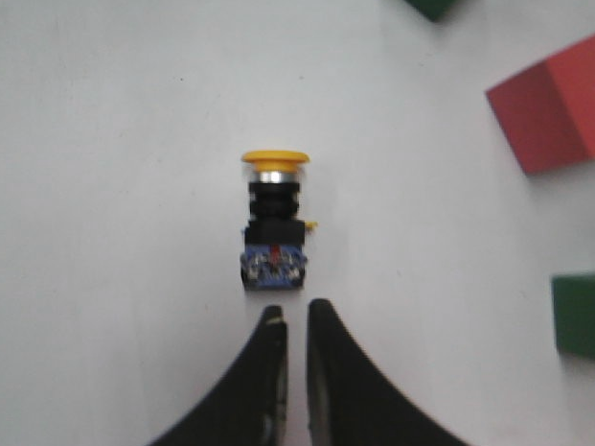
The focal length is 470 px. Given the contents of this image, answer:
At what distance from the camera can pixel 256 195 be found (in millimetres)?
248

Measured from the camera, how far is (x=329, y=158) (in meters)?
0.28

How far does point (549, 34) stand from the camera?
0.967 feet

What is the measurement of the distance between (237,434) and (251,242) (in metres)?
0.18

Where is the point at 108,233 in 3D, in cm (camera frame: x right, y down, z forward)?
(-10.5, 0.6, 26.3)

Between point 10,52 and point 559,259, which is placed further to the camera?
point 559,259

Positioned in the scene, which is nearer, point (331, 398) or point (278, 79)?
point (331, 398)

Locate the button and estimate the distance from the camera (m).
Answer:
[274,222], 0.239 m

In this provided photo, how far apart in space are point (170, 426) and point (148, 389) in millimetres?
23

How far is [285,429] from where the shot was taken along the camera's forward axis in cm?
6.6

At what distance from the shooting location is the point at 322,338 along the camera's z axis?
0.10 metres

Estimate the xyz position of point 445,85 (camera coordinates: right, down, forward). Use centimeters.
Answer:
(9.0, -8.4, 28.8)

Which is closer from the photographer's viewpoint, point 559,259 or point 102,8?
point 102,8

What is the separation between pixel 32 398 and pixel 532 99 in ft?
1.05

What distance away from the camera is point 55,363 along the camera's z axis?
0.847 ft

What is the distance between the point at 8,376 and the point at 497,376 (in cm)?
28.0

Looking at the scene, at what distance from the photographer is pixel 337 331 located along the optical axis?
0.10 m

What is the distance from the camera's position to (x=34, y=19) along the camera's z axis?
0.26 m
